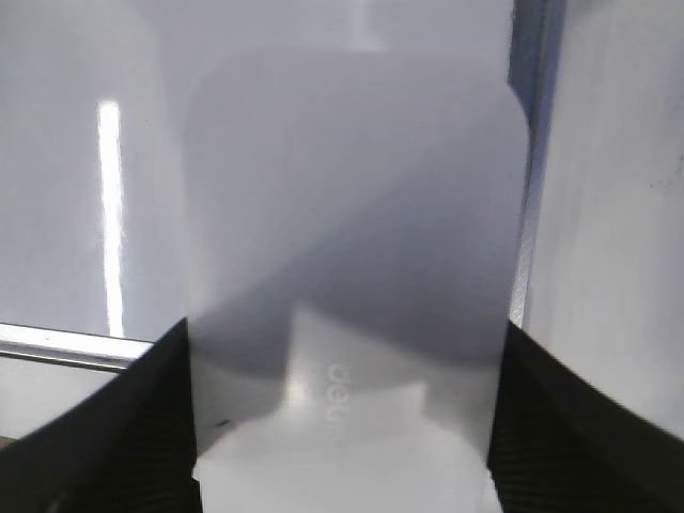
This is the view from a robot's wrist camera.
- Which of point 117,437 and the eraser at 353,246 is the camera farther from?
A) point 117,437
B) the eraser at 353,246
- B
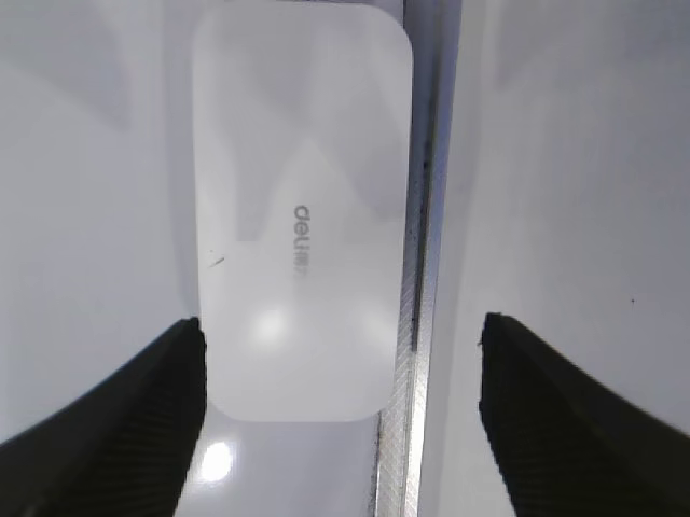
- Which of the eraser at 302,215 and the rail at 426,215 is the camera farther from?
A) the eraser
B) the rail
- B
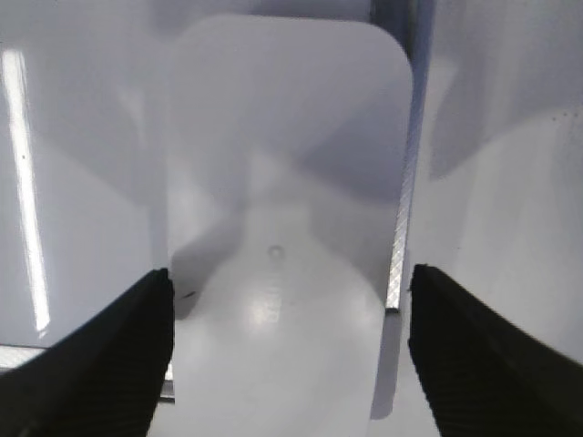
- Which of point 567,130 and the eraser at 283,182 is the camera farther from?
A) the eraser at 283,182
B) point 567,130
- B
